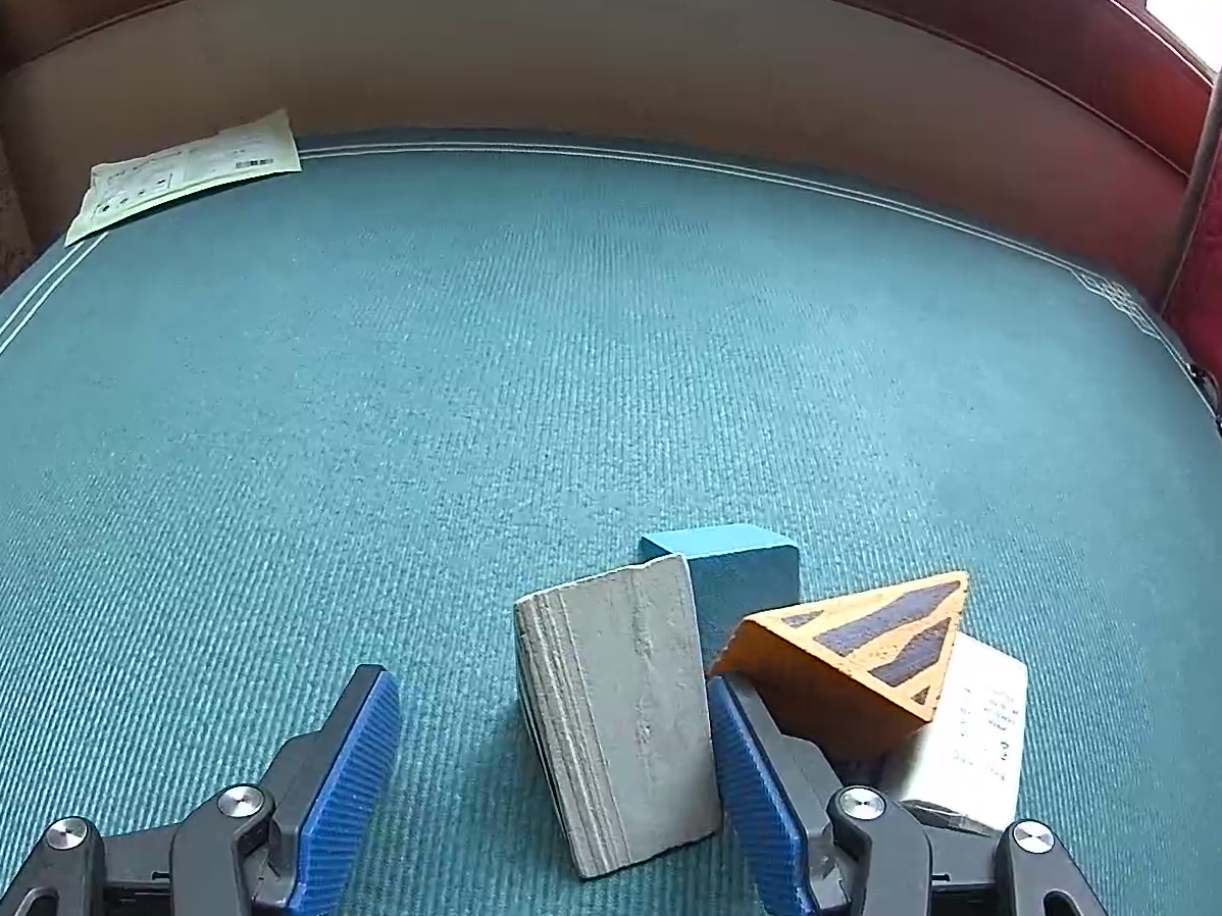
**Does the grey block measure wider than 2 cm across?
(a) Yes
(b) No**
(a) Yes

**In this picture, how far from the camera is the grey block?
(a) 9.9 cm
(b) 5.0 cm**
(a) 9.9 cm

**Please determine how far apart the grey block @ (628, 721) and the table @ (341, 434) are.
(a) 3.8 cm
(b) 11.7 cm
(c) 5.5 cm
(d) 8.1 cm**
(b) 11.7 cm

